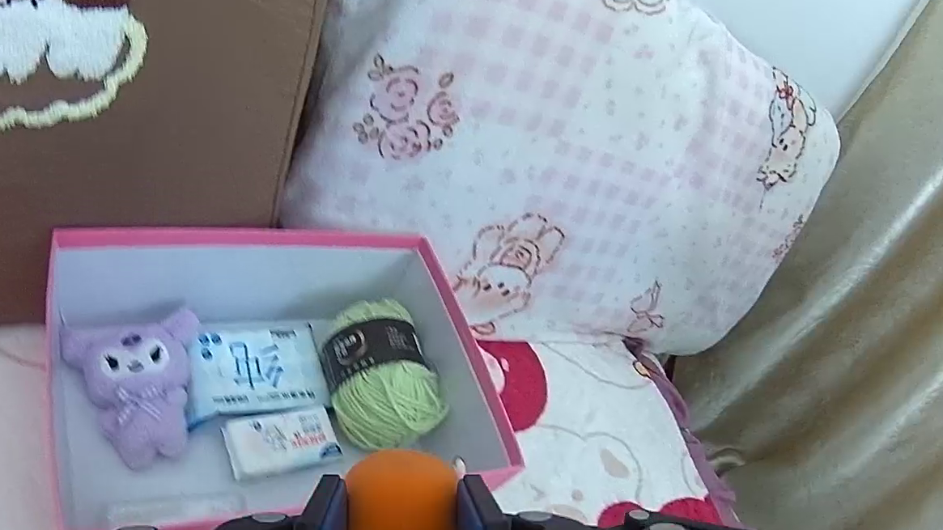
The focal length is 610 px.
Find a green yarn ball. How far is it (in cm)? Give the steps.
Pixel: (387, 378)
Endpoints: (330, 392), (426, 362)
Span in the image = √((426 - 330)² + (392 - 362)²) = 101 px
Physical span ≈ 7.5 cm
Distance = focal length · physical span / span in the image = 610 · 7.5 / 101 = 45.3 cm
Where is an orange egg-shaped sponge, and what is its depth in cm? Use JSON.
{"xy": [401, 523], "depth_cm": 14.9}
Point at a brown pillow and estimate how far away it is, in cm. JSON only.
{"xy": [27, 54], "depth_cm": 27.5}
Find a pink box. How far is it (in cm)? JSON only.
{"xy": [261, 239], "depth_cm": 41.9}
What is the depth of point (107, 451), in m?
0.383
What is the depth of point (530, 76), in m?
0.408
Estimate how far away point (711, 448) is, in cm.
93.2
